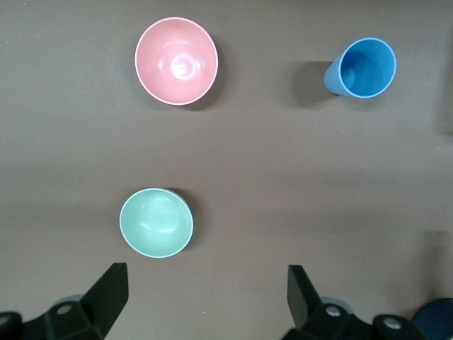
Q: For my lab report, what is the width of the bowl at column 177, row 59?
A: Approx. 13.5cm.
